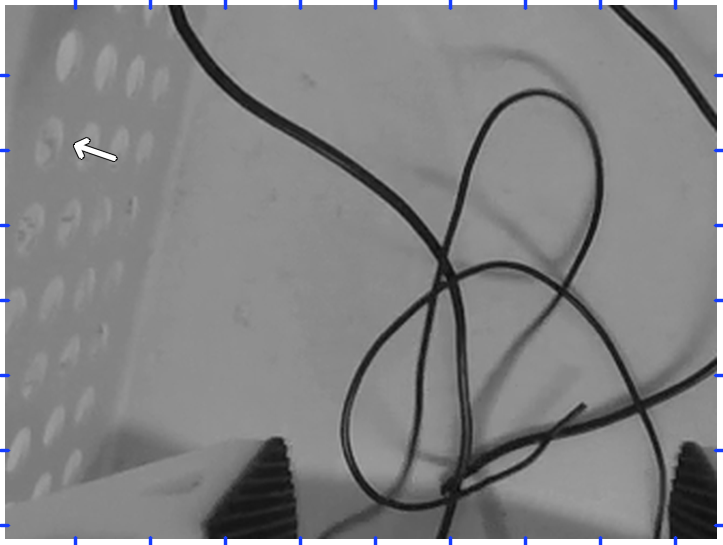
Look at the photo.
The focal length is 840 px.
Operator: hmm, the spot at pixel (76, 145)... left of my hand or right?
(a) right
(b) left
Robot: b
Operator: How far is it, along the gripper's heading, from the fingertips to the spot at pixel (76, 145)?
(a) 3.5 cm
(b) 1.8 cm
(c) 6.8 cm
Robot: c
